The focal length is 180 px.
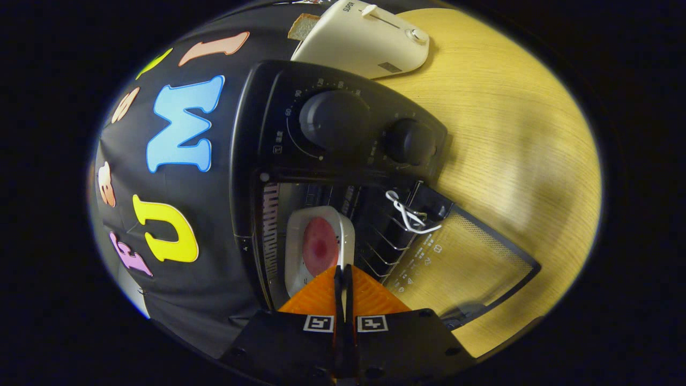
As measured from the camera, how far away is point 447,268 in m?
0.165

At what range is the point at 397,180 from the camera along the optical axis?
0.471 feet

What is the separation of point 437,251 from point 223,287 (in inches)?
33.39

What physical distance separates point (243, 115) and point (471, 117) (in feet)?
0.688

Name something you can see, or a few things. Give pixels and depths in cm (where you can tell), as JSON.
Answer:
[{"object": "cream pop-up toaster", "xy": [370, 40]}, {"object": "bread slice", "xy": [303, 26]}, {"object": "plate", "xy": [291, 249]}, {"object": "toaster oven", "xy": [343, 161], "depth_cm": 10.6}]

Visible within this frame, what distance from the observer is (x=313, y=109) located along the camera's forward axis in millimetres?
72

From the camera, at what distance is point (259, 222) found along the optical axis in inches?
4.02

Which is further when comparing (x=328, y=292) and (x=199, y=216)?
(x=199, y=216)

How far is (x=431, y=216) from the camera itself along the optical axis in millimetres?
144

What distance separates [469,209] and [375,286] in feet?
0.424

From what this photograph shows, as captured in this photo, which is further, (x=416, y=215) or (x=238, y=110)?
(x=416, y=215)

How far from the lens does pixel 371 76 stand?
8.63 inches

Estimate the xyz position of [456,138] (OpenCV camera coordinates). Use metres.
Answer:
(0.124, -0.080, 0.160)

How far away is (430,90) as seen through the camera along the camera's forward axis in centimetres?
17.6

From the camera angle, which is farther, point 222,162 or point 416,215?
point 222,162

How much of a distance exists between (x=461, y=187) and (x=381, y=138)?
4.58 inches

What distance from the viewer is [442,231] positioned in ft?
0.585

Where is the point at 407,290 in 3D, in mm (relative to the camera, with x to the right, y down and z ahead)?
(86, 149, 211)
